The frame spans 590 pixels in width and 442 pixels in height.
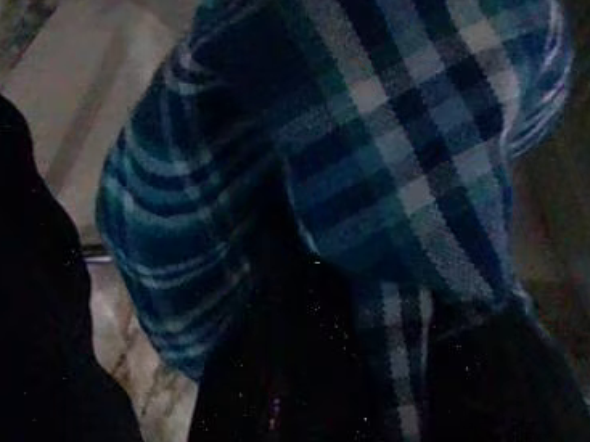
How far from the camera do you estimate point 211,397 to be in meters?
0.063

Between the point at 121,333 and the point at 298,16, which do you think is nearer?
the point at 298,16

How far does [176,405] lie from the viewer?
0.747 metres

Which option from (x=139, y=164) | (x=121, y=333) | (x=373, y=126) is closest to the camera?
(x=373, y=126)

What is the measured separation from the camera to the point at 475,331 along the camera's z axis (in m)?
0.063

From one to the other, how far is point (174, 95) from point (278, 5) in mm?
17

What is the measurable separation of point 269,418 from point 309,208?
21 mm

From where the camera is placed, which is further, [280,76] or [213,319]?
[213,319]

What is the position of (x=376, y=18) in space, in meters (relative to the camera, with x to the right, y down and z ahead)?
(0.007, -0.018, 0.058)

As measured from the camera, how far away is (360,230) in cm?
6.3

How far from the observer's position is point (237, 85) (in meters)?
0.067

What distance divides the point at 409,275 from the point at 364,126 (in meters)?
0.015

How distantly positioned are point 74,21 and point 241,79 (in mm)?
1039

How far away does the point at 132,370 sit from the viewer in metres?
0.768

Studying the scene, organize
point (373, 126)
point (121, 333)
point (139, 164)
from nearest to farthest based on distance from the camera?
point (373, 126) → point (139, 164) → point (121, 333)

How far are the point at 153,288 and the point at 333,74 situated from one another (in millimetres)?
51

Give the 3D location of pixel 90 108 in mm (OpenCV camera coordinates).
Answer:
(-290, -160, 929)

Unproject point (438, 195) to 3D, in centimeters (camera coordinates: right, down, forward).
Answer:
(1.3, -0.2, 6.0)

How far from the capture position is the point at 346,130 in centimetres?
6.1

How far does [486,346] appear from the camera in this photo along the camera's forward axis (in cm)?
6.2

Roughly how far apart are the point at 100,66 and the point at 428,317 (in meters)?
0.981

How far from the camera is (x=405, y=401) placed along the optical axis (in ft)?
0.203

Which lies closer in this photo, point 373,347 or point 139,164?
point 373,347
